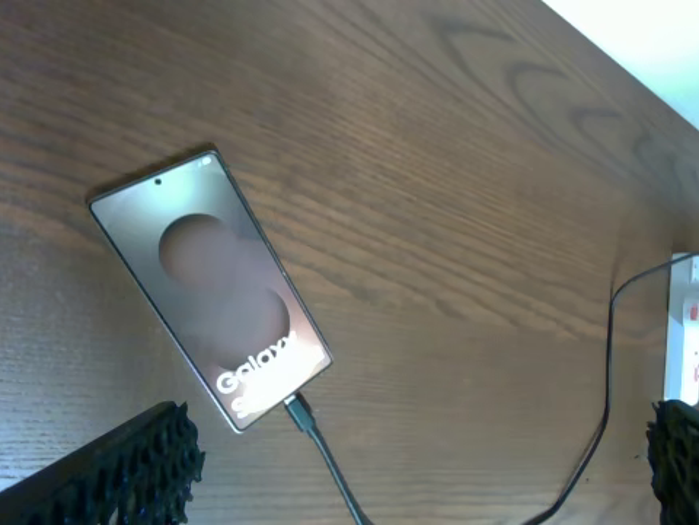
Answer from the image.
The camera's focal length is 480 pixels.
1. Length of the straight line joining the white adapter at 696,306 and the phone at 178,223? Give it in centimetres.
Around 60.2 cm.
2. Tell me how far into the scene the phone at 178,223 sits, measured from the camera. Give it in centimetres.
Around 27.8 cm.
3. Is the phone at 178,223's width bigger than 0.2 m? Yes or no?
No.
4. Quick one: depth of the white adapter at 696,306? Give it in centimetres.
Around 60.6 cm.
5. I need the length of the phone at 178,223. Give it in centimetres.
Around 16.0 cm.
